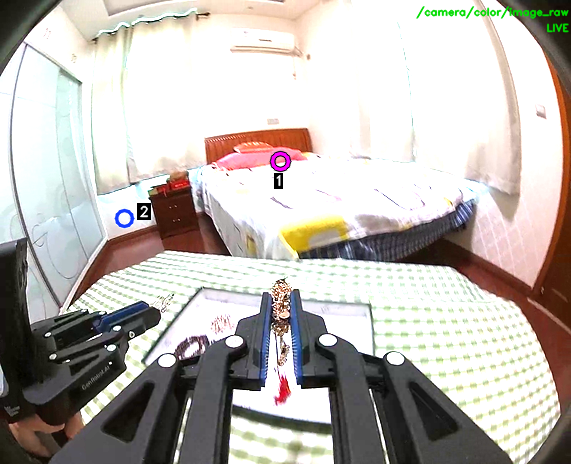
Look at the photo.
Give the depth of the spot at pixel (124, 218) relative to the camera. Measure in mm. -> ~2112 mm
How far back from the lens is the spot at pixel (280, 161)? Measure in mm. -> ~2107 mm
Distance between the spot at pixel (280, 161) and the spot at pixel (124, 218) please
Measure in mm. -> ~1931 mm
